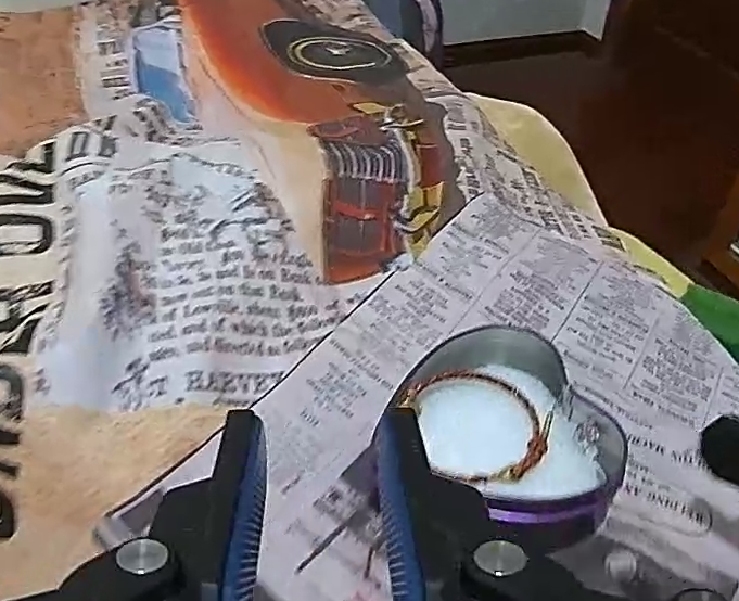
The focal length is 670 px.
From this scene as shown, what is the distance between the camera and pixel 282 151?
41.6 centimetres

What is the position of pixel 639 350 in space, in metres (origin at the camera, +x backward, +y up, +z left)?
(-0.332, -0.028, -0.143)

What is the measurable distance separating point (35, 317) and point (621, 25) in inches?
86.44

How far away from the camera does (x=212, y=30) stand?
67.0cm

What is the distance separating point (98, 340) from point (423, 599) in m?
0.247

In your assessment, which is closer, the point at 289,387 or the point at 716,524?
the point at 716,524

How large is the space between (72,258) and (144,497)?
0.438ft

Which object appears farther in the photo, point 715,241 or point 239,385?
point 715,241

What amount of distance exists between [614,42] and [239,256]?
212.0 cm

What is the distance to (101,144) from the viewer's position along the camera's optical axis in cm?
37.3

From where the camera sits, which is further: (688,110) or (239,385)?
(688,110)

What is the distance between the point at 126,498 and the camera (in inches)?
9.82

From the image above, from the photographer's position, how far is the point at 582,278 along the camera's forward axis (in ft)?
1.229

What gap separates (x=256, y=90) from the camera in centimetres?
62.0

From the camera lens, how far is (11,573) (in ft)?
0.631

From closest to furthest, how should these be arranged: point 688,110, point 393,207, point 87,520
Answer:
1. point 87,520
2. point 393,207
3. point 688,110

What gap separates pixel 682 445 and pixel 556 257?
144mm

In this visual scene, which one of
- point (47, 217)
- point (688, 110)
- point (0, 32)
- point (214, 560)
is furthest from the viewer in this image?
point (688, 110)

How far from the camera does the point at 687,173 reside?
5.543 ft

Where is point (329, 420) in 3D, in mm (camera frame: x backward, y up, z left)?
(-298, -54, 18)

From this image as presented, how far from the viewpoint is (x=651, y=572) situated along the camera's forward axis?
23.1cm

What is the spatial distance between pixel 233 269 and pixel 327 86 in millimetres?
352

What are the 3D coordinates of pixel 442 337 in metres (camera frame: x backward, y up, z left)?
(-0.339, -0.019, -0.037)
